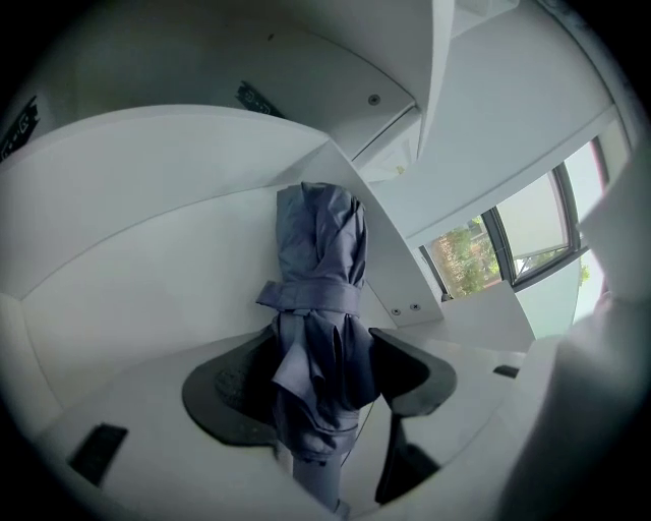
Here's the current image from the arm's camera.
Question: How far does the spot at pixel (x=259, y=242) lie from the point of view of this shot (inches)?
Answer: It's about 5.8 inches away.

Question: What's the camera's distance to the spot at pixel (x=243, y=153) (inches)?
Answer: That's 4.3 inches.

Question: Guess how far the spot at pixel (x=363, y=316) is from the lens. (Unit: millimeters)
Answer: Somewhere near 200 millimeters.

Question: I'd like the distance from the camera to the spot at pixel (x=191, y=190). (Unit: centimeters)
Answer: Somewhere near 10.2 centimeters.

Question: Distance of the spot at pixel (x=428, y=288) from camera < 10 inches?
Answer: yep

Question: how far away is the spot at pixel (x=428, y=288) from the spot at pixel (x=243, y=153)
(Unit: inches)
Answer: That's roughly 10.3 inches.

